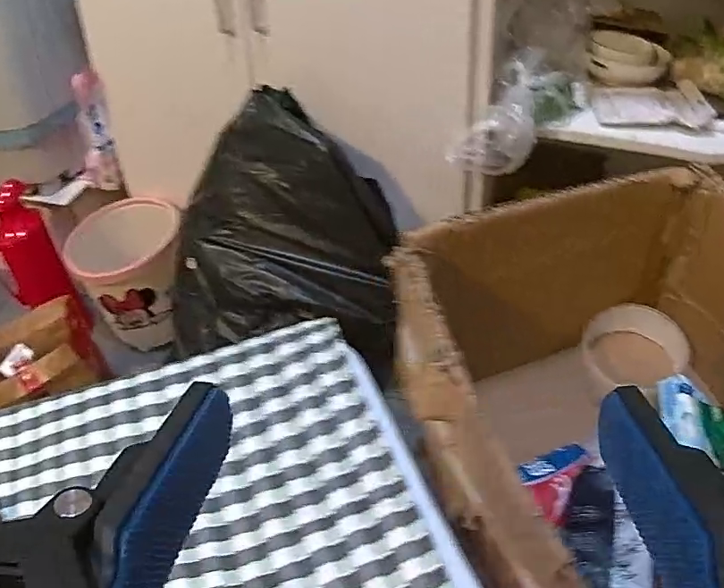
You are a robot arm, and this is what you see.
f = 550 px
The surface at [534, 409] and the surface at [704, 567] differ in depth, and the closer of them is the surface at [704, 567].
Relative to the camera, the surface at [185, 69] sits at a depth of 0.809 m.
The surface at [534, 409] lies at a distance from the surface at [113, 448] of about 0.283 m.
The range from the camera to the surface at [197, 421] is 0.098 m.
From the camera's viewpoint, the closer of the surface at [12, 453] and the surface at [195, 458] is the surface at [195, 458].
